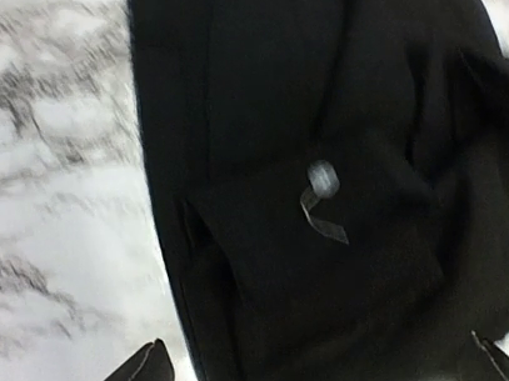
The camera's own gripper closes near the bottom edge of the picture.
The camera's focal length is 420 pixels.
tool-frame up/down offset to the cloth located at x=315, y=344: 0.078 m down
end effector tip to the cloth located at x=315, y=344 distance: 0.104 m
